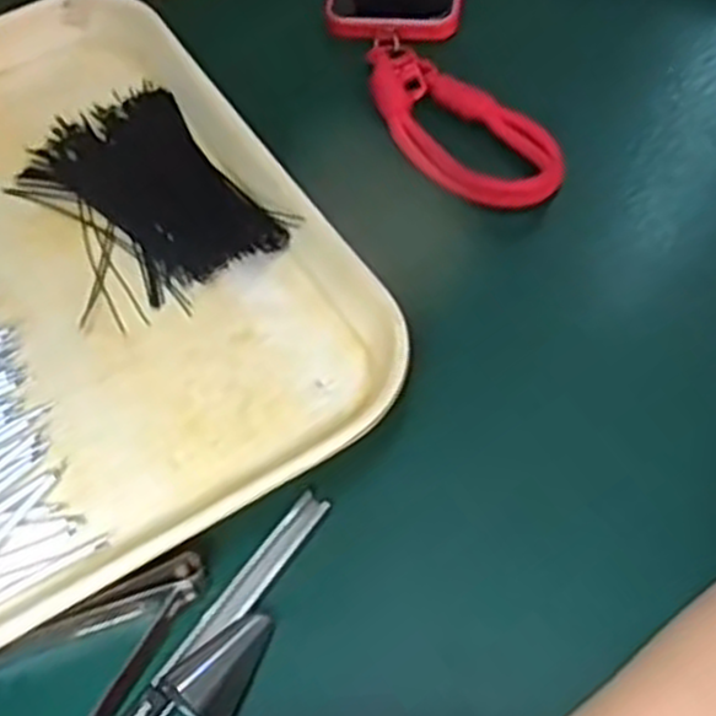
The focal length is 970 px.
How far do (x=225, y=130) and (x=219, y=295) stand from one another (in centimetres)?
8.8

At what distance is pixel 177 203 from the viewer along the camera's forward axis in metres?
0.421

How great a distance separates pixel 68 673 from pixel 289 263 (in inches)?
6.85

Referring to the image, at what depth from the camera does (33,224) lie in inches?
16.60

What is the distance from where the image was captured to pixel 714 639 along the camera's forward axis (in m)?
0.234

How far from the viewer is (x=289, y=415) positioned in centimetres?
35.6

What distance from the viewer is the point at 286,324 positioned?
1.251 feet

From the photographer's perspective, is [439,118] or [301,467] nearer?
[301,467]

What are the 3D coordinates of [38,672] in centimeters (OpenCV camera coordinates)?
(-10.2, 10.0, 31.7)

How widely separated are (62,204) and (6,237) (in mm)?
28

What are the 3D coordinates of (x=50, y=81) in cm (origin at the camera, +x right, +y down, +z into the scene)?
(-14.9, -13.5, 47.2)

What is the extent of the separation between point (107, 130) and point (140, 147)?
21 mm

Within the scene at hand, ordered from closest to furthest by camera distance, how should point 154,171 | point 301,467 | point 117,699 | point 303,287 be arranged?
point 117,699
point 301,467
point 303,287
point 154,171

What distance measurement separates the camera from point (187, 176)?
1.408 ft

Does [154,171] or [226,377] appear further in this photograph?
[154,171]

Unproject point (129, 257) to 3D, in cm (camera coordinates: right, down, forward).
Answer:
(-9.5, -4.2, 40.7)

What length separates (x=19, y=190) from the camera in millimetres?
432

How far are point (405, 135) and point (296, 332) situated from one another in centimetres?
11.4

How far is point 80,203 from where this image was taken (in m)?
0.428

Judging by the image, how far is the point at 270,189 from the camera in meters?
0.406

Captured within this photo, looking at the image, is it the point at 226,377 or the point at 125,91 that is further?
the point at 125,91

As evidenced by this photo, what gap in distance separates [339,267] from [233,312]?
0.047 m

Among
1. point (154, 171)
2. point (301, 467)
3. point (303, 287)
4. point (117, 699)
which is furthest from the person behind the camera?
point (154, 171)
